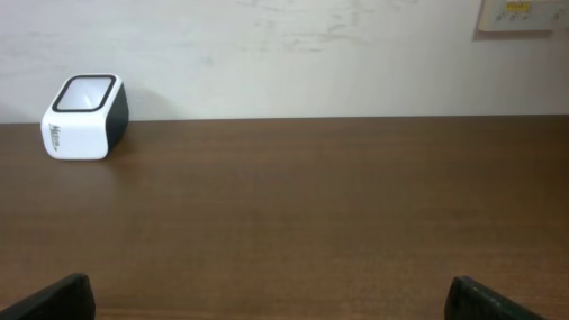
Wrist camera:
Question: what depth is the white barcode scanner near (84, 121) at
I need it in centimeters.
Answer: Approximately 48.5 centimeters.

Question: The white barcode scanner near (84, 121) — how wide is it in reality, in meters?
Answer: I'd estimate 0.116 meters.

